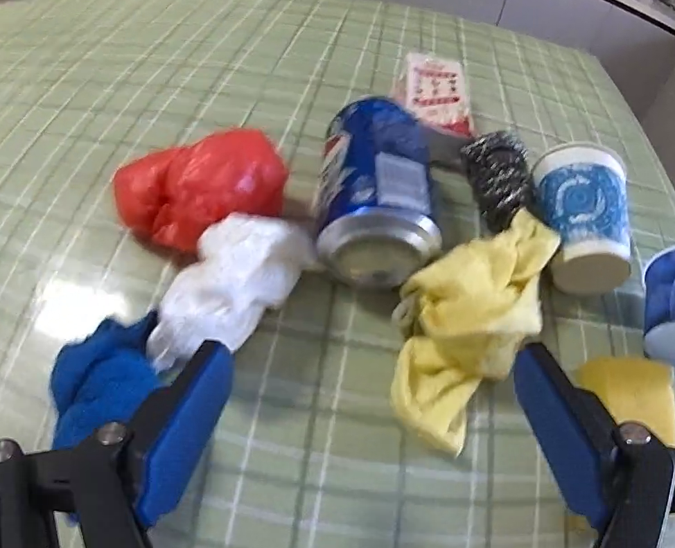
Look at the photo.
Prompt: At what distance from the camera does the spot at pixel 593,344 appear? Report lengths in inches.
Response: It's 9 in away.

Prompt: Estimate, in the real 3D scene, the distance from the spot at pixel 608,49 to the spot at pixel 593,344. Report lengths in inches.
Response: It's about 66 in.

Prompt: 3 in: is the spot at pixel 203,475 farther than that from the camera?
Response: Yes.

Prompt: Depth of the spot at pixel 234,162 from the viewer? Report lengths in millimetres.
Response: Looks like 208 mm.

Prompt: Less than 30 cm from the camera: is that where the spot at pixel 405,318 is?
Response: Yes.

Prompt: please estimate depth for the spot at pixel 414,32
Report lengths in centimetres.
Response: It's about 42 cm away.

